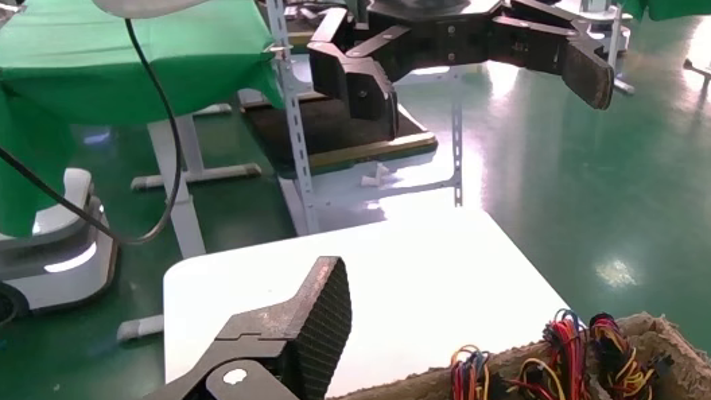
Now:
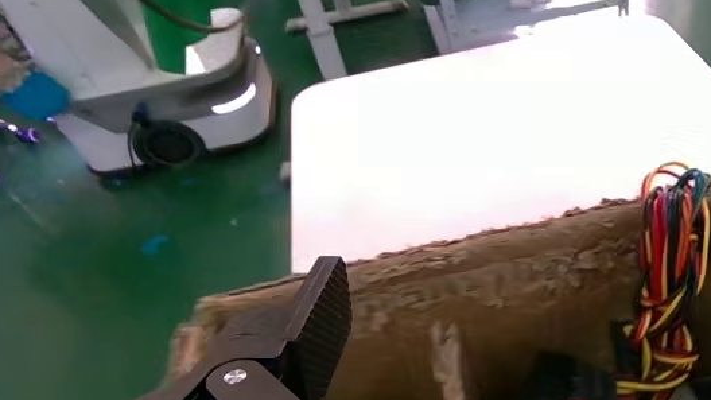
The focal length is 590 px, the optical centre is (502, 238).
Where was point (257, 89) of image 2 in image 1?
[99, 248]
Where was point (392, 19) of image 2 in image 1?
[245, 182]
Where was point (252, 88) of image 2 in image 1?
[93, 247]
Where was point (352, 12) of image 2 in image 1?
[205, 174]
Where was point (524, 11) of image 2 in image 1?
[373, 188]
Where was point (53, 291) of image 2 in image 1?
out of view
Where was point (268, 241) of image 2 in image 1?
out of view
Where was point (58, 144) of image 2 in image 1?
out of view
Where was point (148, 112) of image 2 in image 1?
out of view
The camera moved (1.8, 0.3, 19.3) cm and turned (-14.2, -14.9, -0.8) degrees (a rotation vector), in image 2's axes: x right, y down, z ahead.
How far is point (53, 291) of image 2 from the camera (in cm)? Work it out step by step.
Same point in image 1: out of view, so can't triangulate
Depth by eye: about 159.7 cm
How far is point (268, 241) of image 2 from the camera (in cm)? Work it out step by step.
Same point in image 1: out of view, so can't triangulate
Depth by eye: about 160.1 cm
